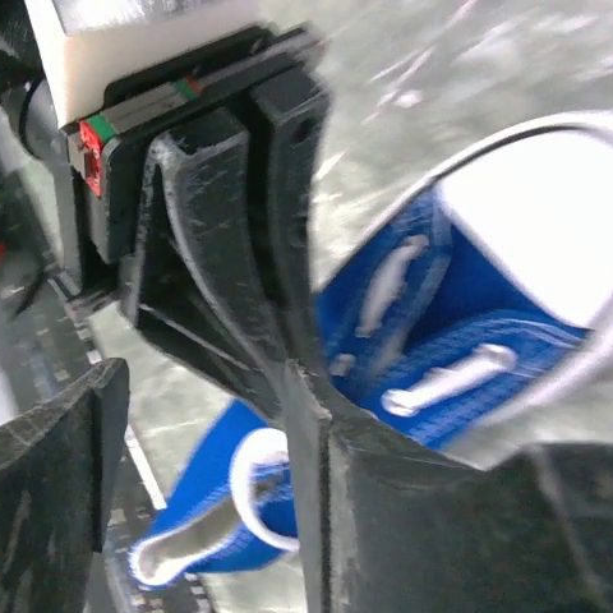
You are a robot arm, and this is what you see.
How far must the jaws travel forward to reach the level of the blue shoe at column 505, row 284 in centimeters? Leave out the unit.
3.7
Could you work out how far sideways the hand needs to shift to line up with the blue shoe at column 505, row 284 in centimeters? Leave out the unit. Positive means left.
-9.4
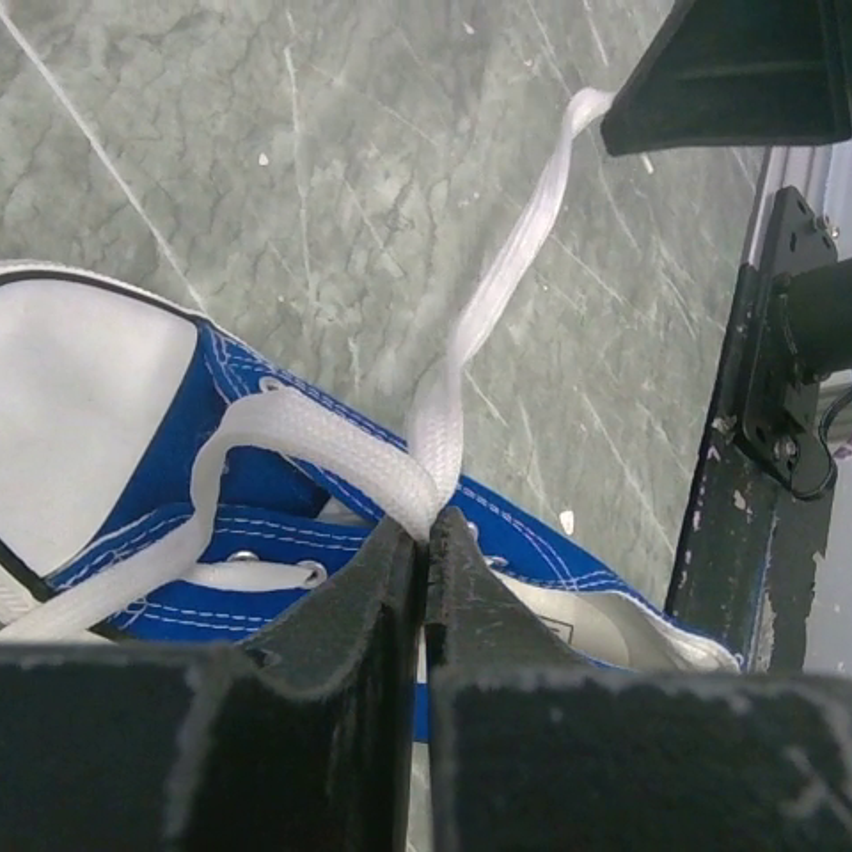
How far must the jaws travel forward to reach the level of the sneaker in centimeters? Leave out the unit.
1.8
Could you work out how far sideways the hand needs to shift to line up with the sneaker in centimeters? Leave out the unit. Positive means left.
6.8
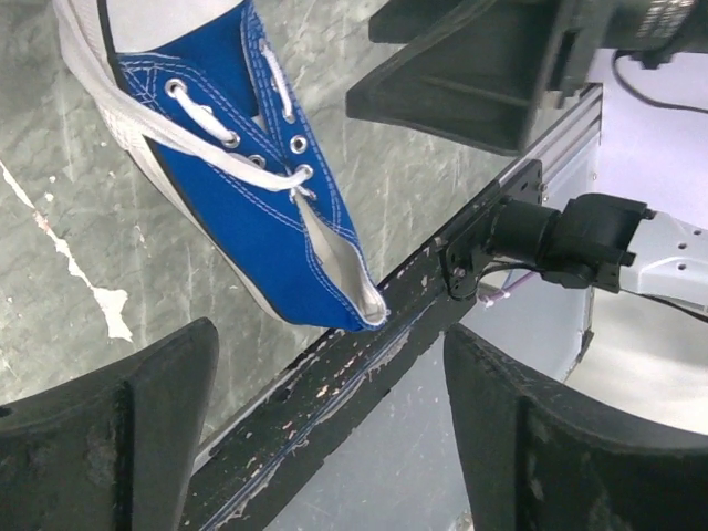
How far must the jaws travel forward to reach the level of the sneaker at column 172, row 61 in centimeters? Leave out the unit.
12.0
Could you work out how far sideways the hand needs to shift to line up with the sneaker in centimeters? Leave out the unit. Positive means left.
7.2
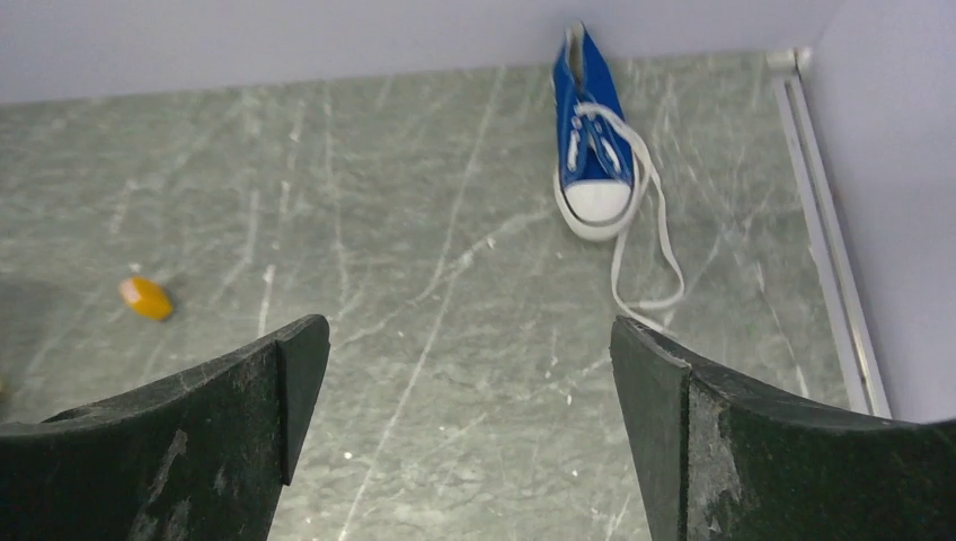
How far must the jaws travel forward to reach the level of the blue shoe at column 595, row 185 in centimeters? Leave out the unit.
31.8
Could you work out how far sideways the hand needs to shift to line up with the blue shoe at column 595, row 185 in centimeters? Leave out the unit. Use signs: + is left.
-11.9
